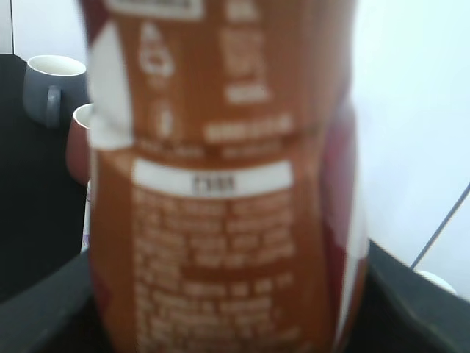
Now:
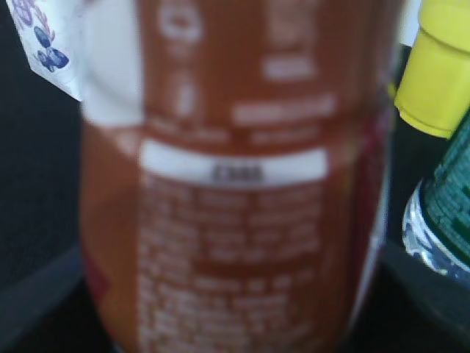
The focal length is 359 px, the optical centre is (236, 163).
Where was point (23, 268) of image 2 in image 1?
out of view
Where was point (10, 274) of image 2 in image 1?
out of view
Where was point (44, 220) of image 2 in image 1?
out of view
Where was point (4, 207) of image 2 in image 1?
out of view
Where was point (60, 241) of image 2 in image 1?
out of view
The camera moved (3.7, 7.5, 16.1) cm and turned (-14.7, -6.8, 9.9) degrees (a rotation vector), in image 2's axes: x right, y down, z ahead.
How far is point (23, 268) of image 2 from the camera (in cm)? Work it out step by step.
Match in image 1: out of view, so can't triangulate
Depth ≈ 13.3 cm
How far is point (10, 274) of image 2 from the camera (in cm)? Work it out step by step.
Match in image 1: out of view, so can't triangulate
Depth ≈ 13.2 cm
